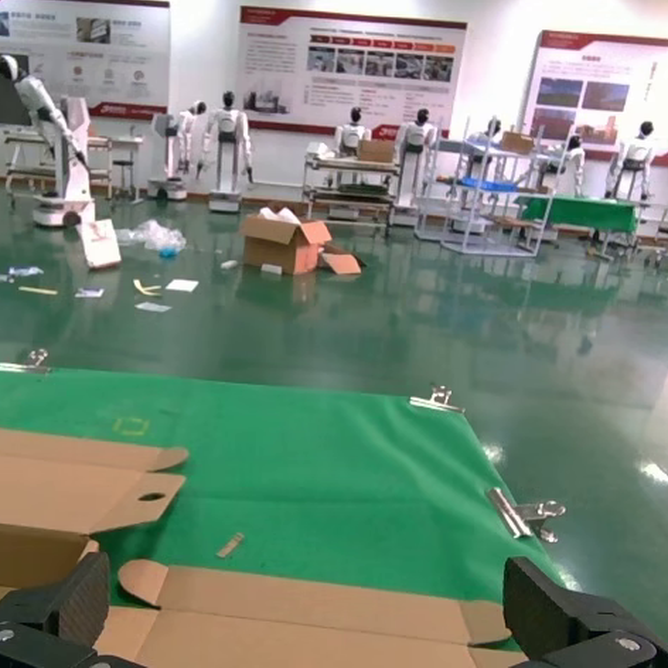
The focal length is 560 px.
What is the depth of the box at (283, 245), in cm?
454.8
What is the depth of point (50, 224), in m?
5.407
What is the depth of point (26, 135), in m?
6.415
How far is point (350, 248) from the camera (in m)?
5.542
